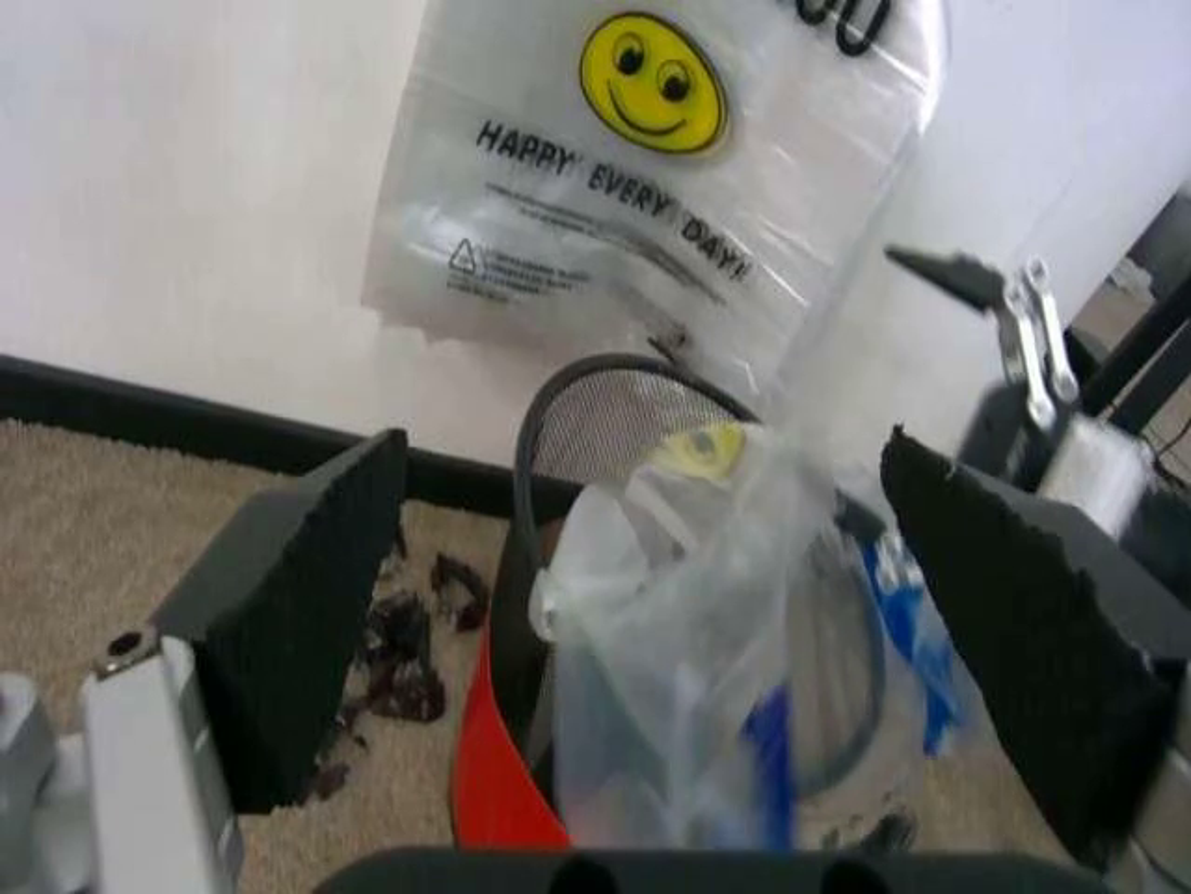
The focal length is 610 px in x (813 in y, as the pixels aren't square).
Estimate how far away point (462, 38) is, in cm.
33.1
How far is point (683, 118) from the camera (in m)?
0.421
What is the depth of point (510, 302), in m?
0.431
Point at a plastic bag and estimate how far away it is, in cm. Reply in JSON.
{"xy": [652, 172], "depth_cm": 43.9}
